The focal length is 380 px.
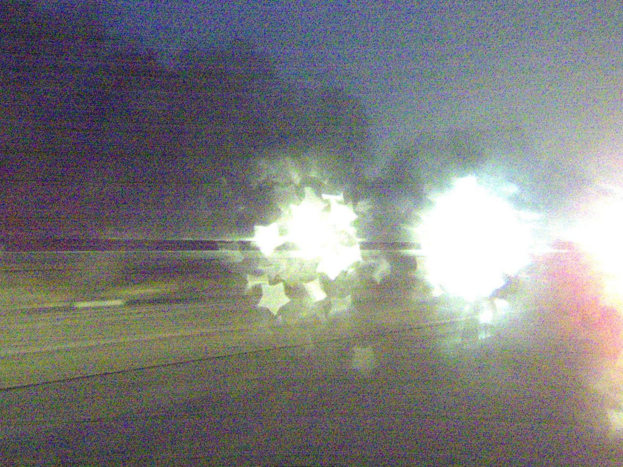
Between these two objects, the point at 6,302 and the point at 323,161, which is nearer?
the point at 6,302

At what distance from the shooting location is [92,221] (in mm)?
27846

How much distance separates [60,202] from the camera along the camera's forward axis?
27.5 meters

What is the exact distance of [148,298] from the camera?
845cm

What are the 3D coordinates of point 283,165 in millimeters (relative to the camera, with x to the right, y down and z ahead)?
(-4564, -10495, 61582)

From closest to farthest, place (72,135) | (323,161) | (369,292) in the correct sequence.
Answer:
(369,292), (72,135), (323,161)

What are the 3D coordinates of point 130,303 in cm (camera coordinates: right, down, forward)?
(-394, 147, 828)

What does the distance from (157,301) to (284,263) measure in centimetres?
370

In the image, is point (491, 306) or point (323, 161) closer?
point (491, 306)

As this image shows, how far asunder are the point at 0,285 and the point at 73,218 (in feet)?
71.0

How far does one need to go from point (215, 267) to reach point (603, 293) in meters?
10.7

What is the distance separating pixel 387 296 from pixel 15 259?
8172 millimetres

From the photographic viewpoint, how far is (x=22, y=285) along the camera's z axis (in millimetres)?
7834

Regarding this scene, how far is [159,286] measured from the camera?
8957 mm

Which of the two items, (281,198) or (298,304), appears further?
(281,198)

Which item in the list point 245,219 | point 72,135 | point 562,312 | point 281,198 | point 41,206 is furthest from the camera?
point 281,198

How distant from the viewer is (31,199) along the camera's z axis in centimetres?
2514

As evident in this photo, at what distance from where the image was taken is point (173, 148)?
32.2m

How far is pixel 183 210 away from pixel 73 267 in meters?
27.6

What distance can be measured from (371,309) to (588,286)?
8.40 m

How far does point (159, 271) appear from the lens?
31.4ft

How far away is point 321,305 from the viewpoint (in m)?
7.88

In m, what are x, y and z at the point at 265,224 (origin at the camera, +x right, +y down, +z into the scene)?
(-5.13, -0.97, 42.24)
